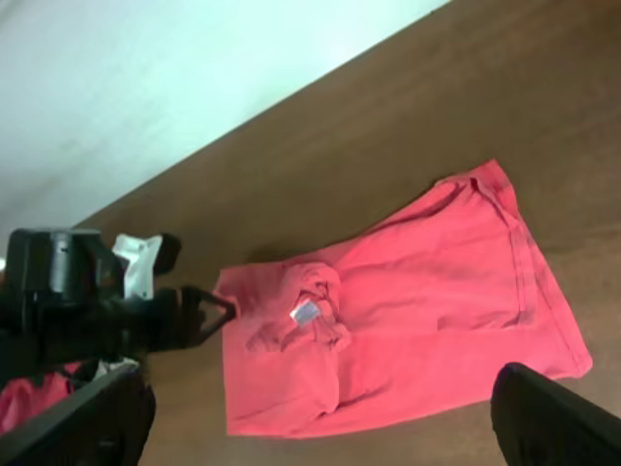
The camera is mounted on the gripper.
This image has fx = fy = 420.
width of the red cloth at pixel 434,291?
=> 24.1 cm.
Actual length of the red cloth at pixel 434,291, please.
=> 46.0 cm.
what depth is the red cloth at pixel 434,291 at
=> 51.8 cm.
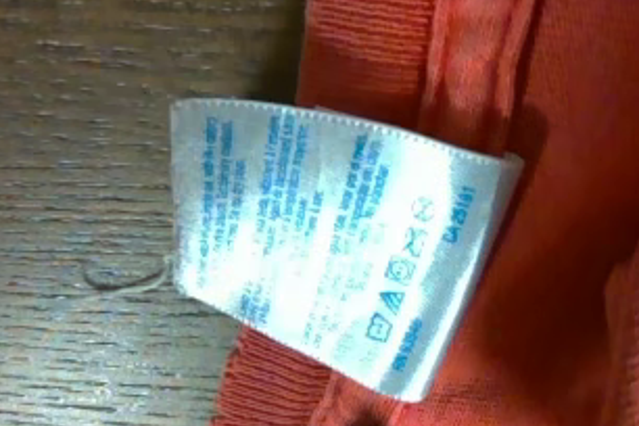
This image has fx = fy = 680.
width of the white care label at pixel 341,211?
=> 3.8 cm.
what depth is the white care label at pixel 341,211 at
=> 7.9 cm.
